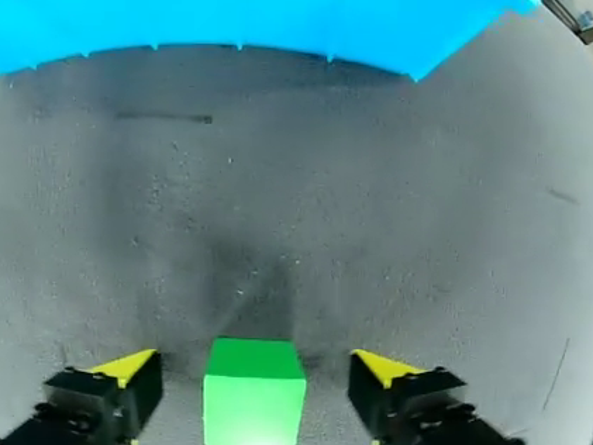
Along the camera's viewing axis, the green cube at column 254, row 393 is 7.0 centimeters out.
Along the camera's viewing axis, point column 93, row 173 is 8.7 centimeters out.
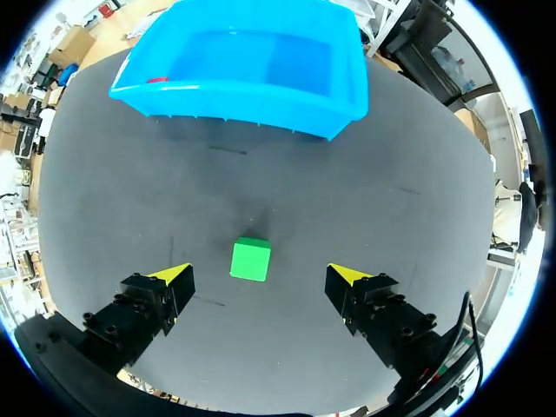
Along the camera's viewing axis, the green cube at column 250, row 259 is 13.9 centimeters out.
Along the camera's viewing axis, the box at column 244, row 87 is 10.0 centimeters out.
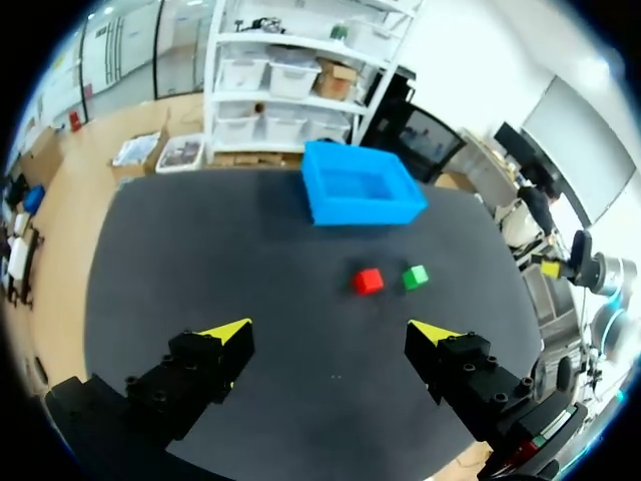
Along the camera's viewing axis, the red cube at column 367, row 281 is 30.5 centimeters out.
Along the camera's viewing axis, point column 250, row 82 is 93.9 centimeters out.
